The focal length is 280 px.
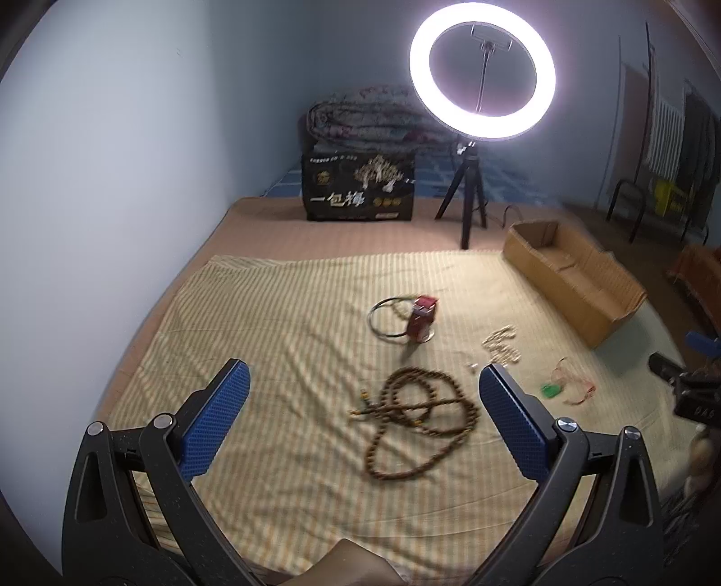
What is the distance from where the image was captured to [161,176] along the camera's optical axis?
0.379 metres

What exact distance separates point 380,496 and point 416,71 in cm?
57.7

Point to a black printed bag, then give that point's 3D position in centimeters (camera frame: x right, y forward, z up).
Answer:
[358,187], at (-0.5, 55.3, 20.0)

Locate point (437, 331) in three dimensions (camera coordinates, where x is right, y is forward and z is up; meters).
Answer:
(0.098, 0.344, -0.060)

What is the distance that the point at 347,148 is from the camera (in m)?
1.156

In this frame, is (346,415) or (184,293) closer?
(346,415)

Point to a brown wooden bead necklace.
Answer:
(412, 416)

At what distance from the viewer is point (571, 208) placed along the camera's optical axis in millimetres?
1581

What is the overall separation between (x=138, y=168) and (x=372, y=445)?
0.514m

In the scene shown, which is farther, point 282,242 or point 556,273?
point 282,242

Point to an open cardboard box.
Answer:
(580, 289)

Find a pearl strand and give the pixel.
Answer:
(501, 345)

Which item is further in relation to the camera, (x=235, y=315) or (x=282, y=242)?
(x=282, y=242)

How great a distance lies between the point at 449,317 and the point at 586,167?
84.48 inches

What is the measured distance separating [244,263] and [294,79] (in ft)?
3.204

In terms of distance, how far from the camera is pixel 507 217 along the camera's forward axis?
61.0 centimetres

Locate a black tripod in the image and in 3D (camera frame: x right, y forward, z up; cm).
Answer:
[468, 202], at (20.4, 48.5, 15.6)

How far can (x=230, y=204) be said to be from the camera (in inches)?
25.59

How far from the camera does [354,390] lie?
0.285m

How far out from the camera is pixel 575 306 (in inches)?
12.25

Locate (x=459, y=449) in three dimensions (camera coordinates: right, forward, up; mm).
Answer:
(96, 225, -161)

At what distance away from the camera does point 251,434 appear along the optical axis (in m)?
0.241

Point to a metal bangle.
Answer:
(370, 319)
